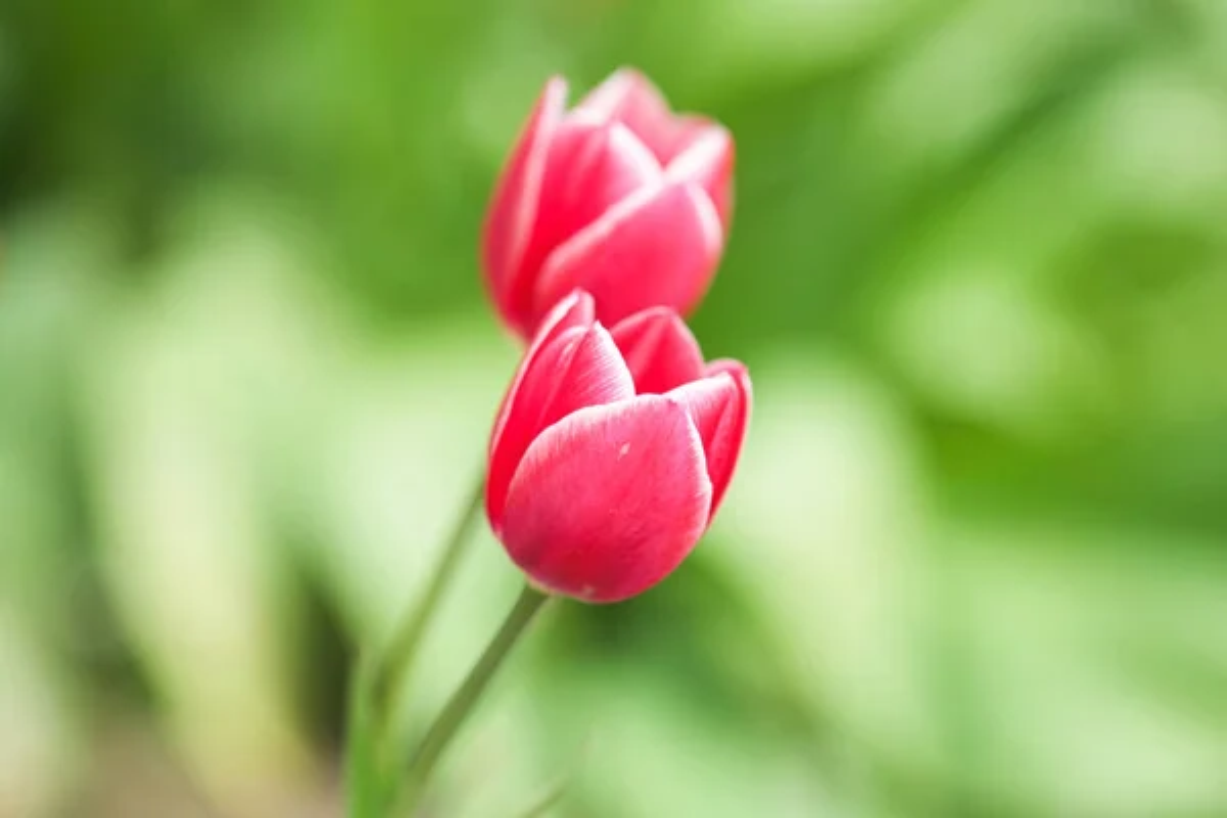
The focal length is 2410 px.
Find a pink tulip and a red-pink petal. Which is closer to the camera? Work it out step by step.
Pink tulip: pixel (614, 450), depth ≈ 46.1 cm
Red-pink petal: pixel (520, 201), depth ≈ 52.0 cm
Comparison: 46.1 < 52.0
Answer: pink tulip
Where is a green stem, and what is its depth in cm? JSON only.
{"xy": [420, 620], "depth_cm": 49.5}
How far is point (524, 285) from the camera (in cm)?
52.5
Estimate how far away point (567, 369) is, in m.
0.46
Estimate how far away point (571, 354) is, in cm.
45.7
